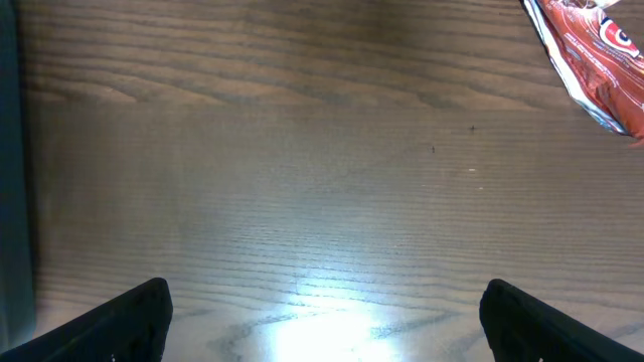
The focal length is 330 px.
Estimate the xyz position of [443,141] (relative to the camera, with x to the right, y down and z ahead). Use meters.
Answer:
(0.102, -0.035, 0.280)

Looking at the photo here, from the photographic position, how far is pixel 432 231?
28.5 centimetres

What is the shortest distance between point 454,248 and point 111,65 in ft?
1.09

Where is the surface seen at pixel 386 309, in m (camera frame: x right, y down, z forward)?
(0.055, 0.113, 0.288)

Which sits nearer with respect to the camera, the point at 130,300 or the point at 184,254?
the point at 130,300

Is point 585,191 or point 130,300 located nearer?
point 130,300

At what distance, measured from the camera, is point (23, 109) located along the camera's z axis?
0.27 m

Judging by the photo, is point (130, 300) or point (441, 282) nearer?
point (130, 300)

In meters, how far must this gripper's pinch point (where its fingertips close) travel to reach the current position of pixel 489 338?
0.05

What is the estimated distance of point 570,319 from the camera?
68 millimetres

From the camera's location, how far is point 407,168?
0.923 feet

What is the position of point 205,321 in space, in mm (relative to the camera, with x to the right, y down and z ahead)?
(-105, 123, 287)

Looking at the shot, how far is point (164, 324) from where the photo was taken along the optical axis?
0.305 feet

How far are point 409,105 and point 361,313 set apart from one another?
186mm

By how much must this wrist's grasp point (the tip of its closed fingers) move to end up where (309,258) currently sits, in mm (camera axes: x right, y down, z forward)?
(-12, 33, 190)

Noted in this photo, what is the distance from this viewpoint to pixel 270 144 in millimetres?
278

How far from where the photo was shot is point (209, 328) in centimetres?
28.7

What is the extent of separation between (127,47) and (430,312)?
34.6cm

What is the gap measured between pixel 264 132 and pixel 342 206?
0.09m

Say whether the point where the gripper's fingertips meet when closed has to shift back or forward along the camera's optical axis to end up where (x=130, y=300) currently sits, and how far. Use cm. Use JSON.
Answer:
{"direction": "back", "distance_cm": 1.8}

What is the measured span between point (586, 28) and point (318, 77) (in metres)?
0.23

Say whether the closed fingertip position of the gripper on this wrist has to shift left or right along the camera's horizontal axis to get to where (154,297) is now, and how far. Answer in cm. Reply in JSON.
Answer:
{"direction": "left", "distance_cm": 4.5}

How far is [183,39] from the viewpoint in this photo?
0.27 metres

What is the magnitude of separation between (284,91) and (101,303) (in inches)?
9.67

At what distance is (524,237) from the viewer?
28.7 centimetres
